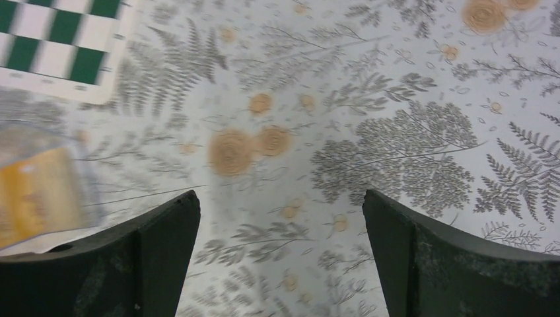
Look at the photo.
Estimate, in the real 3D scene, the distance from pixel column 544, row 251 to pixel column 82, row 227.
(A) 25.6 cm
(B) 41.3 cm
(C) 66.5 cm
B
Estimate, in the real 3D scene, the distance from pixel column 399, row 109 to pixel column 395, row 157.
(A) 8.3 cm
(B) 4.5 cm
B
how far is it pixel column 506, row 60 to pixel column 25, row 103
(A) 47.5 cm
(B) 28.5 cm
A
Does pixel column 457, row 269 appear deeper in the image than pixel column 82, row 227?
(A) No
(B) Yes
A
